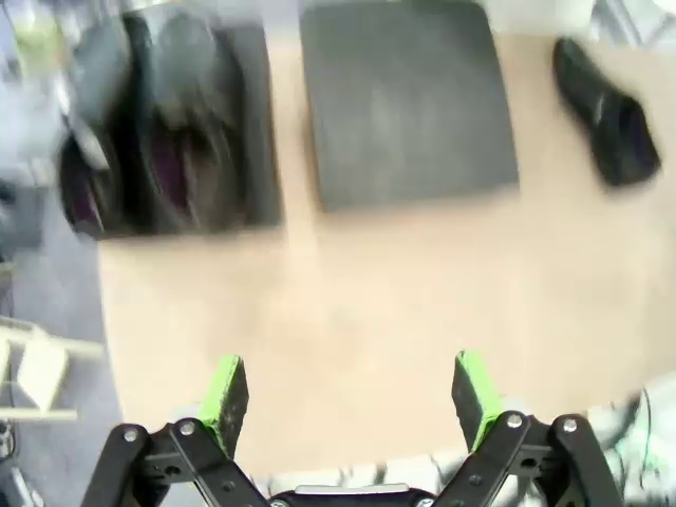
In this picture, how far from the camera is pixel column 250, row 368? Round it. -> 42 centimetres
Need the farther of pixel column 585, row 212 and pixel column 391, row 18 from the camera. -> Pixel column 585, row 212
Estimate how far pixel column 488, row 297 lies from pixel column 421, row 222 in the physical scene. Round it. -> 12 centimetres
